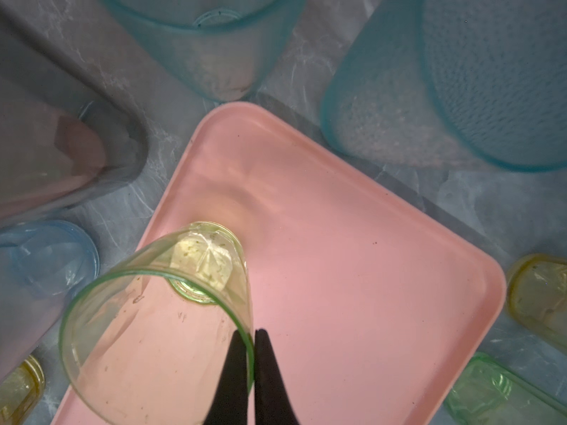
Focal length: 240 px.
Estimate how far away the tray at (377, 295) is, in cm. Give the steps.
True span ≈ 27.0 cm
Edges: (166, 190), (455, 379)
Span in pixels = √((455 − 166)² + (379 − 190)²) = 345 px
Depth = focal length × true span ÷ span in pixels = 240 × 27.0 ÷ 345 = 18.8 cm
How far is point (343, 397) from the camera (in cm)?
20.4
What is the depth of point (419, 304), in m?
0.197
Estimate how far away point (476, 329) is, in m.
0.194
